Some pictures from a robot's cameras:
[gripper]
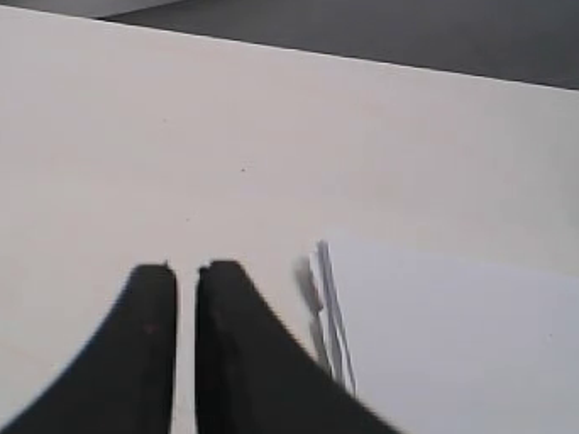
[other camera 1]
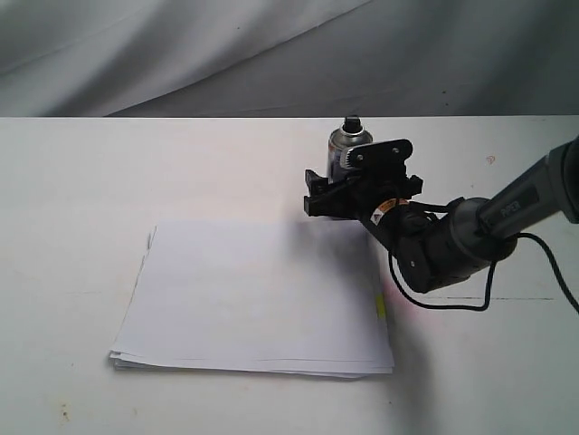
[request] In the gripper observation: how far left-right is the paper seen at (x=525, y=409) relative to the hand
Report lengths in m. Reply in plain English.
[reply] The side offset from the fingertips to the paper seen at (x=525, y=409) works out to 0.155 metres right.
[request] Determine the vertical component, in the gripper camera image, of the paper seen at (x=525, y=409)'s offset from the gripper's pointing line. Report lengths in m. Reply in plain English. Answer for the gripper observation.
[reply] On the wrist cam picture, the paper seen at (x=525, y=409) is away from where the fingers aim, vertically, by 0.182 metres down.
